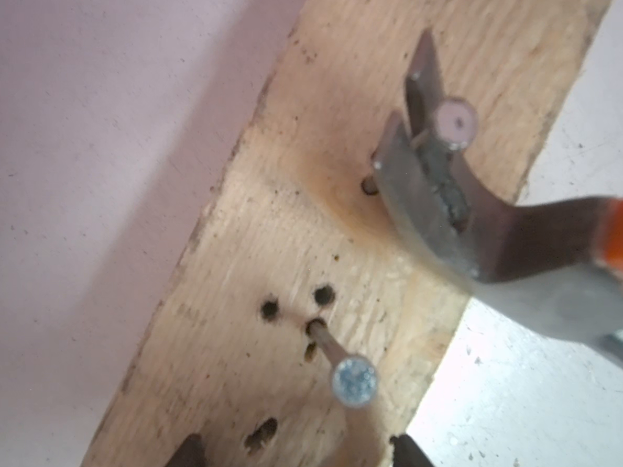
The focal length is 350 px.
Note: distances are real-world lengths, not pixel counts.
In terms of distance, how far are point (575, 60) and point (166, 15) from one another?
0.441 ft

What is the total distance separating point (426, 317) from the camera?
0.102m

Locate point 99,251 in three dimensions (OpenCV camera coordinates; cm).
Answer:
(-8.0, 0.7, 12.8)

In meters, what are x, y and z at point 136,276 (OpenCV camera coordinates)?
(-0.066, 0.015, 0.129)

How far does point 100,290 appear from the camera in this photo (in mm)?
128

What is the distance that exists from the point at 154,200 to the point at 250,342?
68mm

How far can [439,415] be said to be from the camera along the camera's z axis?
0.468ft

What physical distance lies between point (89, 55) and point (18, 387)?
118mm

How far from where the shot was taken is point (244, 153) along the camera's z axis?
9.6cm

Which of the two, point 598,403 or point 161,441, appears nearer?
point 161,441

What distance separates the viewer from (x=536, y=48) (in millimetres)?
104

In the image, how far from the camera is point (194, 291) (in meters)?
0.094

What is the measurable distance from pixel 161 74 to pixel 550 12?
0.125 meters

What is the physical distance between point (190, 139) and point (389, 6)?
78 millimetres

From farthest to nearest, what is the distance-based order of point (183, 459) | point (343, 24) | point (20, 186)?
1. point (20, 186)
2. point (343, 24)
3. point (183, 459)

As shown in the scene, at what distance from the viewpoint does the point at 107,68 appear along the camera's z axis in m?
0.130

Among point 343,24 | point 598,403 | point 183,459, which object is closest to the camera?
point 183,459

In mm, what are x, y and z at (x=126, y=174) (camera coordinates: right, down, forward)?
(-69, -21, 130)

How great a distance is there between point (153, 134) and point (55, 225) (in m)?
0.048

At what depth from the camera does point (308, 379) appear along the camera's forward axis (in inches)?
3.83

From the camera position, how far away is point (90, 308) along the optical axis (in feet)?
0.416

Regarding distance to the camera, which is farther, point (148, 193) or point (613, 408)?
point (613, 408)

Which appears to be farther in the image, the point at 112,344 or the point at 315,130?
the point at 112,344
